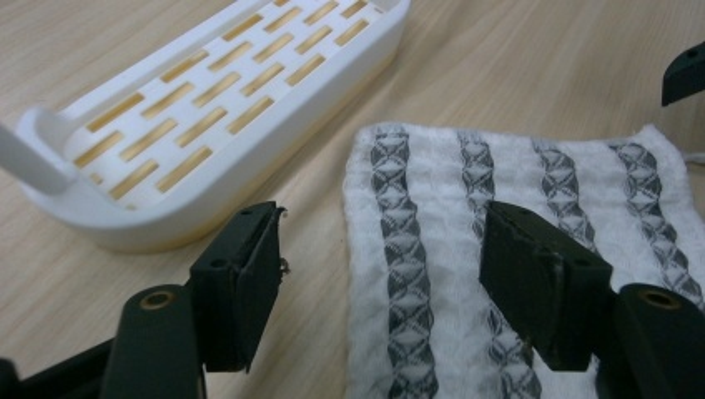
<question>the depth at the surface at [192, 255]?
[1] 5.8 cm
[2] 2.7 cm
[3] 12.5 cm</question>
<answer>[3] 12.5 cm</answer>
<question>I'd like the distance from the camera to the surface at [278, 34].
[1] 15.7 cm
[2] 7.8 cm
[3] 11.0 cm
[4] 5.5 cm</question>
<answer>[1] 15.7 cm</answer>
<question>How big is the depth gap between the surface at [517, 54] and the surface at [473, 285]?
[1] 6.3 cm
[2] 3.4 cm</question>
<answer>[1] 6.3 cm</answer>
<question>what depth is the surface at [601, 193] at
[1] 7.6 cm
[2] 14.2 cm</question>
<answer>[2] 14.2 cm</answer>
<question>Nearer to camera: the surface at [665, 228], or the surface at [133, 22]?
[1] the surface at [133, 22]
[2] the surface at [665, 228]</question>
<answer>[2] the surface at [665, 228]</answer>
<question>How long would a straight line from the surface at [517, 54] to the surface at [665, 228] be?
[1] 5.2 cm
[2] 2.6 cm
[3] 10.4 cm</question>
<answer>[3] 10.4 cm</answer>
